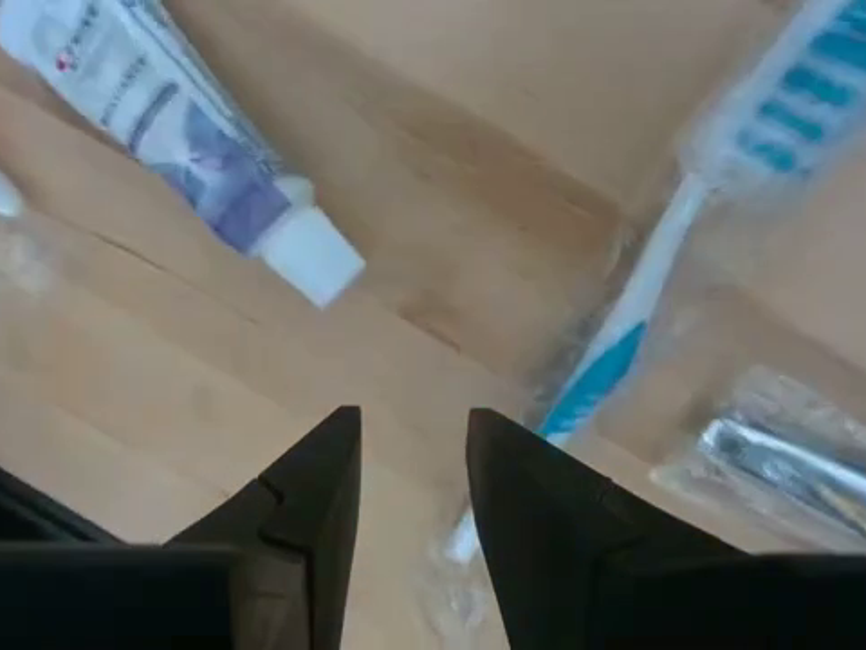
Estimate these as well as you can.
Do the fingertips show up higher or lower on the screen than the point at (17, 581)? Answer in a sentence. The fingertips are higher in the image.
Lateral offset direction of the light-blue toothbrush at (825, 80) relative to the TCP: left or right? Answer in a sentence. To grasp the light-blue toothbrush at (825, 80), the jaws have to slide right.
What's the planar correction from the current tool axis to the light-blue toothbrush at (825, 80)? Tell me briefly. Shift 63 mm to the right and 60 mm up.
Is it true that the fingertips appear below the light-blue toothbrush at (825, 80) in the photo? Yes.
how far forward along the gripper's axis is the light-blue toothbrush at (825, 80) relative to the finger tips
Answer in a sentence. In the gripper's forward direction, the gap from the tips to the light-blue toothbrush at (825, 80) measures 6 mm.
